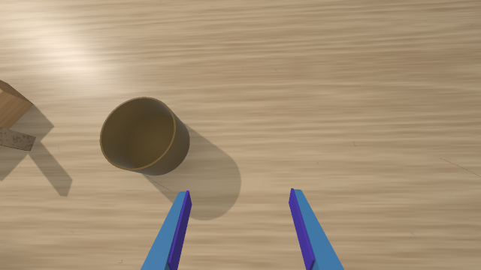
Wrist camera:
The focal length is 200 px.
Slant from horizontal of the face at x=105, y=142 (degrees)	89
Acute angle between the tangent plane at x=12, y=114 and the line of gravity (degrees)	0
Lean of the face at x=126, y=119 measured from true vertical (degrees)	0
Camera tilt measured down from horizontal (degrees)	72
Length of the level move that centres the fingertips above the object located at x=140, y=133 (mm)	126
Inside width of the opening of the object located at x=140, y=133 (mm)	75
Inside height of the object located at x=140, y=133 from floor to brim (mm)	46
